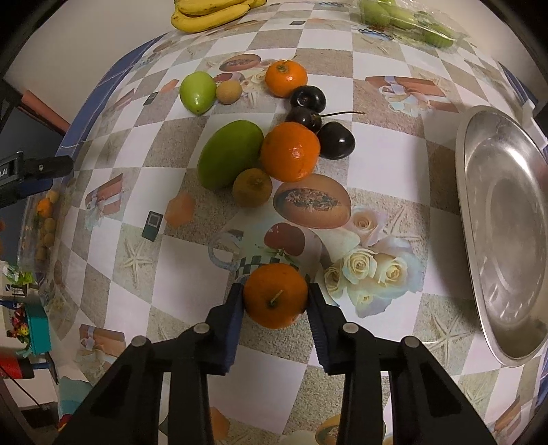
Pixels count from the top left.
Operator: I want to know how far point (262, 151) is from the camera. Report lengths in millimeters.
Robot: Approx. 125 mm
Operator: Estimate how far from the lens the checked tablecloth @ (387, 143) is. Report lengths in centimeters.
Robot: Approx. 13.4 cm
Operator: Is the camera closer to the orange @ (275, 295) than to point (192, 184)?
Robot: Yep
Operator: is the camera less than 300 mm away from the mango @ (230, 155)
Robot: Yep
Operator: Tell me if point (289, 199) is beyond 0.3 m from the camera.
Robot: Nope
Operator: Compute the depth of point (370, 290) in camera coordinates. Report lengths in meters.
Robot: Approx. 0.119 m
